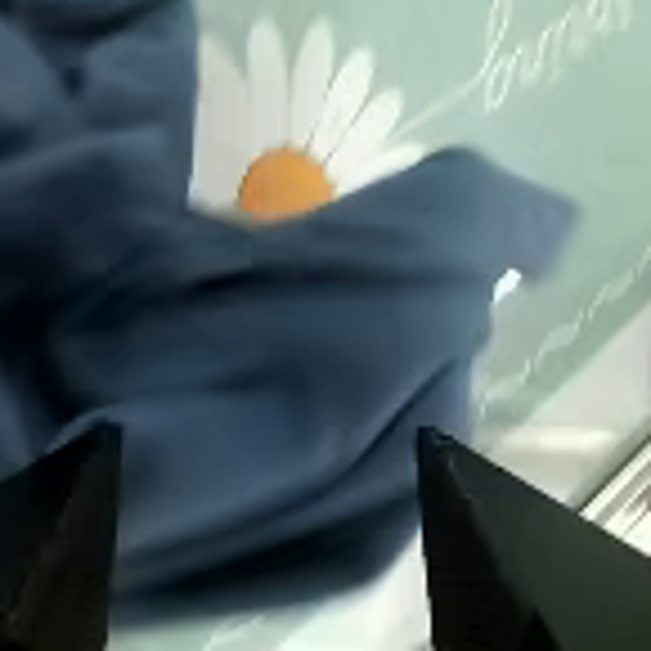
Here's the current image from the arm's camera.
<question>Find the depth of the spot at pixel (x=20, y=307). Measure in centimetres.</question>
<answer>29.2</answer>
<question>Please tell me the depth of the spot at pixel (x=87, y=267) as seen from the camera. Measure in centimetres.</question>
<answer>30.0</answer>
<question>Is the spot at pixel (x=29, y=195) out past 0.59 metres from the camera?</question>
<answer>no</answer>
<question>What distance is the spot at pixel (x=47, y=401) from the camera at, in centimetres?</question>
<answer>29.7</answer>
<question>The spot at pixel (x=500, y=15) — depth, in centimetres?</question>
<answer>38.3</answer>
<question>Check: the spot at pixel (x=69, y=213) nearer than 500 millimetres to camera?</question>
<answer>yes</answer>
